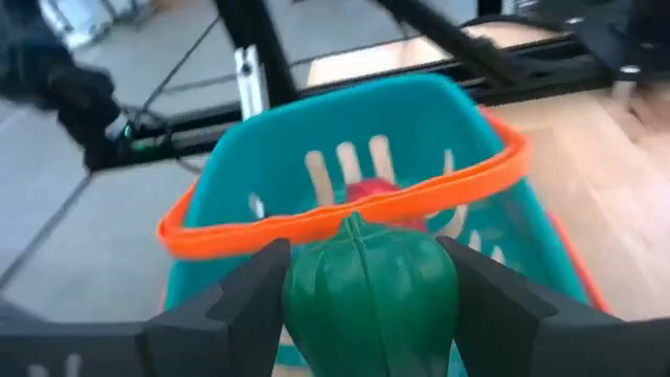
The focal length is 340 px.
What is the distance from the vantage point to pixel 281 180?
0.860 ft

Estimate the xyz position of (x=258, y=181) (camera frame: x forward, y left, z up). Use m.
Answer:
(0.244, 0.054, 0.005)

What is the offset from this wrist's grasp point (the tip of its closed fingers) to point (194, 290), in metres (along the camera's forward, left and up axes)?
(0.044, 0.073, -0.027)

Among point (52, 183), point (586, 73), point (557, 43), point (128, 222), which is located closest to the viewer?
point (586, 73)

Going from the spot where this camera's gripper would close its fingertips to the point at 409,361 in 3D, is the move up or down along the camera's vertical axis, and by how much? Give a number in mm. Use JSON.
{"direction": "down", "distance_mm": 21}

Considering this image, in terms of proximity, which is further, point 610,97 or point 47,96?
point 47,96

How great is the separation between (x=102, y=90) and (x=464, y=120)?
1.295 ft

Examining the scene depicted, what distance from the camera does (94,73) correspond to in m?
0.379

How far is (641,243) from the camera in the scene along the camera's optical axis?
0.207 meters

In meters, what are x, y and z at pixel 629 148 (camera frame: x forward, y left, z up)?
(0.257, -0.227, 0.031)

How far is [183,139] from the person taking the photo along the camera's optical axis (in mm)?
402

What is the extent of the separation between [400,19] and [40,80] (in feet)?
1.174

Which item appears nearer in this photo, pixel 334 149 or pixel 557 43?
pixel 334 149

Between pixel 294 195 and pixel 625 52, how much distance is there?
1.027 feet

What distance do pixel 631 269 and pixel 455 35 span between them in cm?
21.4

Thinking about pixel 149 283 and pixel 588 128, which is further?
pixel 149 283

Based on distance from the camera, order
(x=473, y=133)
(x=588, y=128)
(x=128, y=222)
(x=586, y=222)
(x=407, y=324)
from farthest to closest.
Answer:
(x=128, y=222) > (x=588, y=128) > (x=586, y=222) > (x=473, y=133) > (x=407, y=324)

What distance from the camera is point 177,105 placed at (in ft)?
7.633

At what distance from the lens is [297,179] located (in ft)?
0.887

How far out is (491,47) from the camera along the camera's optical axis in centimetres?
29.9

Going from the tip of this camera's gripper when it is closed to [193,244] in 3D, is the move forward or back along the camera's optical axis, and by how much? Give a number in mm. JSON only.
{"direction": "forward", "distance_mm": 29}

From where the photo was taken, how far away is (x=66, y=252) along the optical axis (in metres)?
1.596

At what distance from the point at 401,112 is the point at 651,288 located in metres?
0.178

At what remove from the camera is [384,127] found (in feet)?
0.822

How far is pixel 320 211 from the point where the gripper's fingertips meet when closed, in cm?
2.7

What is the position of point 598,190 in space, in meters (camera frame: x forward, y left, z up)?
(0.239, -0.189, -0.001)

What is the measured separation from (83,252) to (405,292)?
6.294 ft
